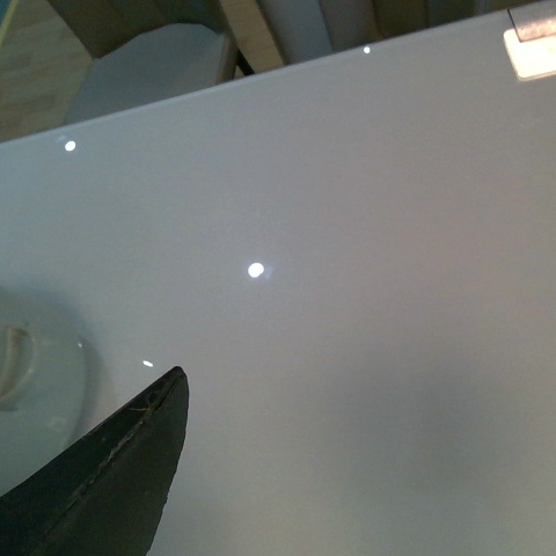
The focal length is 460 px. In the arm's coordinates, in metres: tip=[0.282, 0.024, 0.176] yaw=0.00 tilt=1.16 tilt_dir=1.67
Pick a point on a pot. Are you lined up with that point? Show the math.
Pot: pixel (15, 371)
Going straight down, the gripper lands at: (438, 550)
Offset right in the picture ~ -0.357 m
Offset up in the picture ~ 0.133 m
Picture right, in the arm's axes = (cos(yaw), sin(yaw)) = (cos(0.00), sin(0.00)) = (1.000, 0.000)
Picture up, in the arm's axes = (-sin(yaw), cos(yaw)) = (0.000, 1.000)
Move = offset right * picture right + offset up * picture up = -0.357 * (1.000, 0.000) + 0.133 * (0.000, 1.000) = (-0.357, 0.133) m
Goal = tip + move = (0.282, 0.024) + (-0.357, 0.133) = (-0.075, 0.157) m
Length of the move = sqrt((-0.357)**2 + 0.133**2) = 0.381 m
Lined up (within 0.02 m)? 0.381 >= 0.02, so no
